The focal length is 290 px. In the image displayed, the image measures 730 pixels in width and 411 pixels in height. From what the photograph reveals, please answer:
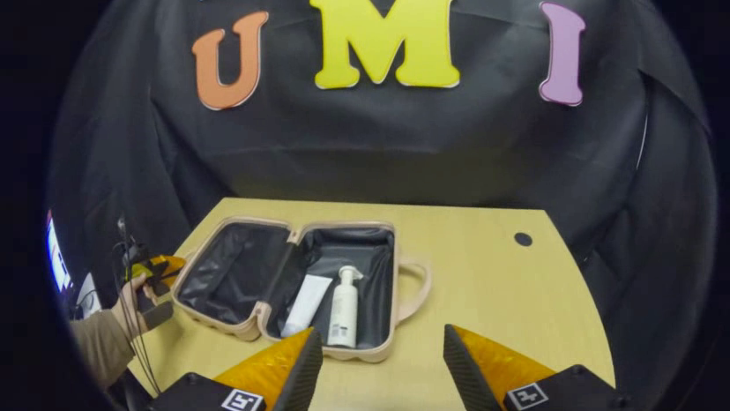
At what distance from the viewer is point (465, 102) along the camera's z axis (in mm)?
629

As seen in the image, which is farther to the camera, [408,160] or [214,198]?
[214,198]

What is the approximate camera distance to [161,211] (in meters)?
0.867

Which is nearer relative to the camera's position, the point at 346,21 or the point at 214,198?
the point at 346,21

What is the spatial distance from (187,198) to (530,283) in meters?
1.108

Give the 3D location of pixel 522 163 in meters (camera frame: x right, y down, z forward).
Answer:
(0.419, -0.137, 0.692)

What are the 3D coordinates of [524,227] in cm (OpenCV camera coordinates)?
(43.1, 5.8, 70.2)

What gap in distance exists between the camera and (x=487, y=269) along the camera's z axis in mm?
581

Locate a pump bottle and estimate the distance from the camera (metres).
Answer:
(344, 307), 0.470 metres

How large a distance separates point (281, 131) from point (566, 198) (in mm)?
853

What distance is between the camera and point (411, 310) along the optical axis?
466 millimetres

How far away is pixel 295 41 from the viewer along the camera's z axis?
62.3 cm

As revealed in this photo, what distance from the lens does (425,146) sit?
0.723 m

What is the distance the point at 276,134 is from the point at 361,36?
0.371m

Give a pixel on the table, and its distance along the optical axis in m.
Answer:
(486, 273), 0.571 m

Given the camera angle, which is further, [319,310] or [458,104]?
[458,104]

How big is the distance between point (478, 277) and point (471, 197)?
0.304 m

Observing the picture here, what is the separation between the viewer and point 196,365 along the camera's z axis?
37.8 cm

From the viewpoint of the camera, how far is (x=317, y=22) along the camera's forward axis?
0.588 m

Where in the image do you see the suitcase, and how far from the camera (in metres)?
(296,287), 0.543 metres
